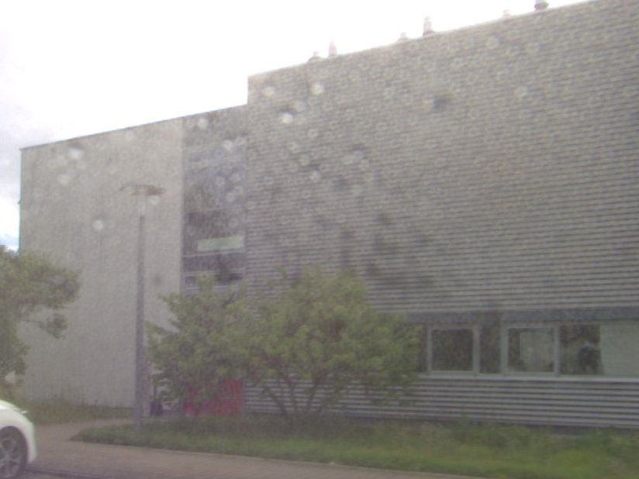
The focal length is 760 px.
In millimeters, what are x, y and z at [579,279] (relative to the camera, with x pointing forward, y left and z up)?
(16800, -5117, -853)

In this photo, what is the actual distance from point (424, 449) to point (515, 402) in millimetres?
5053

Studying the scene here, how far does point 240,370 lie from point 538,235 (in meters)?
7.69

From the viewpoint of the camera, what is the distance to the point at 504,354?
56.3 ft

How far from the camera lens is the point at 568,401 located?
16.5 m

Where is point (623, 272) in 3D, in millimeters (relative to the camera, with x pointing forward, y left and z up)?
(16526, -5822, -706)

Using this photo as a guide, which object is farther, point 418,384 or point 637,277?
point 418,384

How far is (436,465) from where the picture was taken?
10.0 metres

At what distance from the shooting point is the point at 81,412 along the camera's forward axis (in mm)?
17540

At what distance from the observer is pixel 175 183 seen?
68.7 ft

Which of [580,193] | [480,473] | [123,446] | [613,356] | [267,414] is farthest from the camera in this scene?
[613,356]

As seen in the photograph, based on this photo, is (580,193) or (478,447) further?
(580,193)

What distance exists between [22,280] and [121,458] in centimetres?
574

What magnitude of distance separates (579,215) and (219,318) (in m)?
7.82

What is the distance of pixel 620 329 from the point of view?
19908 mm

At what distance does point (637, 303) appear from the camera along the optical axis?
644 inches

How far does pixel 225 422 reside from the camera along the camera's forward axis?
51.3 feet

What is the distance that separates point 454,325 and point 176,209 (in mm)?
7971

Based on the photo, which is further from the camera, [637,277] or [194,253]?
[194,253]

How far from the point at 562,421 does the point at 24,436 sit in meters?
11.6

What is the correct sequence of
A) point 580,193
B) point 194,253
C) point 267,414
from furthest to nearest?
point 194,253, point 580,193, point 267,414

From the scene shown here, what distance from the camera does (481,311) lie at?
17.4 meters

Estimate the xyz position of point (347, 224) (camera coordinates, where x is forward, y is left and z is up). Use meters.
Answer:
(18.81, -0.59, 0.32)
